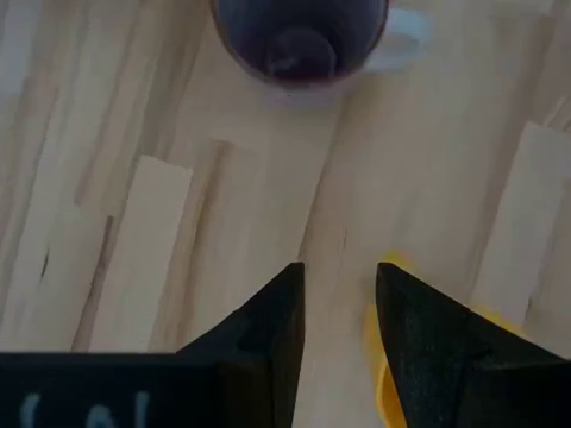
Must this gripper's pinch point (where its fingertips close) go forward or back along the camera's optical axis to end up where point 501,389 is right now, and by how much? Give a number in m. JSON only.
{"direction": "back", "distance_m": 0.060}

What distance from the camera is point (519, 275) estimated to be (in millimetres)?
288

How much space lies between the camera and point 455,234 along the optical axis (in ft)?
0.946

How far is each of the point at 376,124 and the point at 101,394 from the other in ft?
0.912

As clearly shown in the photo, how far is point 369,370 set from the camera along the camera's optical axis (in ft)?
0.963

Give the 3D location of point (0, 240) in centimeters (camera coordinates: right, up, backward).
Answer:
(-21.5, -2.0, -30.4)

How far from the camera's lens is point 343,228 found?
29.2cm

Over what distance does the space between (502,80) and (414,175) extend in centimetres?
9.8

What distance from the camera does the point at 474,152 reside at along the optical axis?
285mm

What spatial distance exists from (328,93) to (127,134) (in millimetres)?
153

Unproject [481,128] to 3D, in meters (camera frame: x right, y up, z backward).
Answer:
(0.149, 0.065, -0.283)

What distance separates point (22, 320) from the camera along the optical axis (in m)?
0.307

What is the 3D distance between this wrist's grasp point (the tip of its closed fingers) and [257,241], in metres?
0.191

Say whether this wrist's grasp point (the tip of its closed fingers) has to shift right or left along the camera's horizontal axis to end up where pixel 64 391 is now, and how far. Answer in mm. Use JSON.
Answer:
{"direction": "left", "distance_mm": 38}

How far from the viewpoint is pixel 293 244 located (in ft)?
0.966

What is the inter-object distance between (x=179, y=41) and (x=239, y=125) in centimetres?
7.6

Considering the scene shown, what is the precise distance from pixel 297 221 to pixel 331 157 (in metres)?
0.055

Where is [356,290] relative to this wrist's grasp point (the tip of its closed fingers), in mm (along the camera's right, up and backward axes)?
(37, -39, -186)

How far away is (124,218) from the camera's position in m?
0.299

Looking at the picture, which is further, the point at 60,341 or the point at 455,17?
the point at 60,341

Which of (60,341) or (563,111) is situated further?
(60,341)

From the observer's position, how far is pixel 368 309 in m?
0.294

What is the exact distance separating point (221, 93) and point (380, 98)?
4.66 inches

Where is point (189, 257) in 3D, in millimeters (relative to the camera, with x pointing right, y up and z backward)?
(-72, -33, -298)
